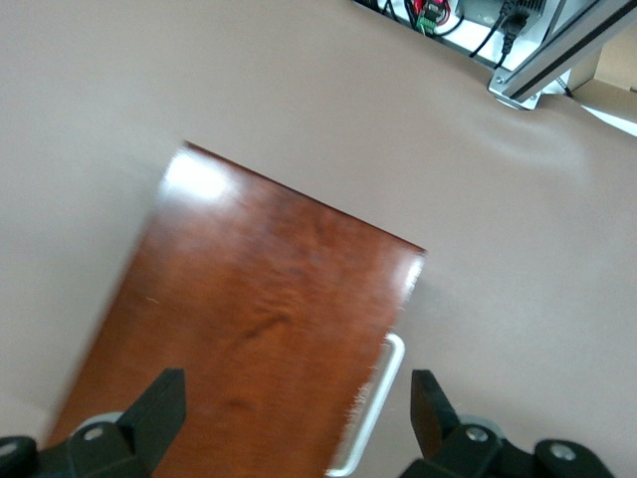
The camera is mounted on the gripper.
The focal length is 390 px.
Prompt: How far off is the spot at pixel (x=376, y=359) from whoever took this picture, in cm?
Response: 36.6 centimeters

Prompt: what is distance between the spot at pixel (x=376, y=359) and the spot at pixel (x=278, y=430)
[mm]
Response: 113 millimeters

